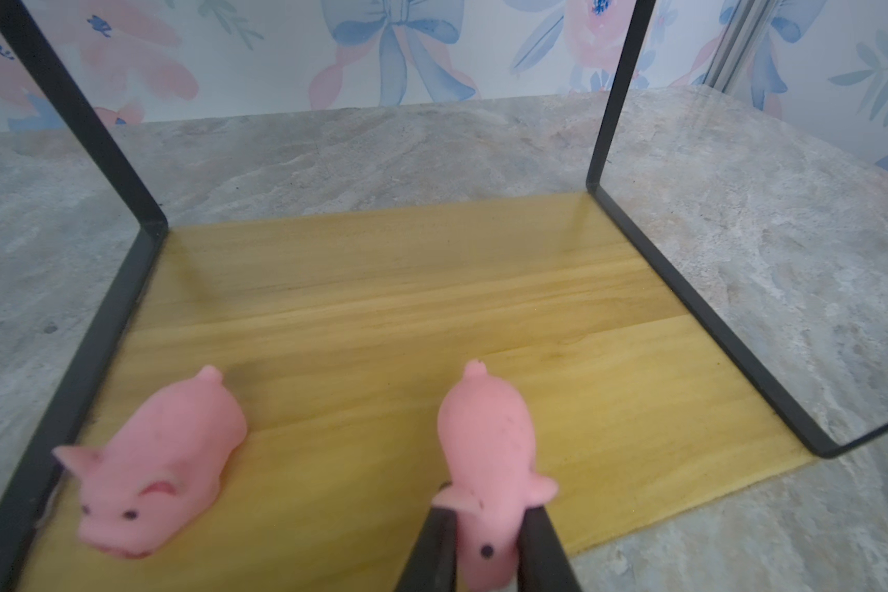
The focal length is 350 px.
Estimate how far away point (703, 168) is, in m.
0.34
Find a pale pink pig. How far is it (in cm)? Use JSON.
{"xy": [149, 480], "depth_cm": 9.6}
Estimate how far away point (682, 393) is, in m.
0.16
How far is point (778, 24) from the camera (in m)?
0.49
